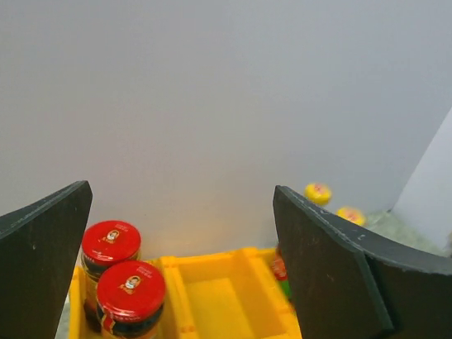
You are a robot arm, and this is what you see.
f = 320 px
lateral correction for the red-capped jar at pixel (130, 288) = left
axial distance tip to the red-capped jar at pixel (130, 288) (centimetres) = 1.3
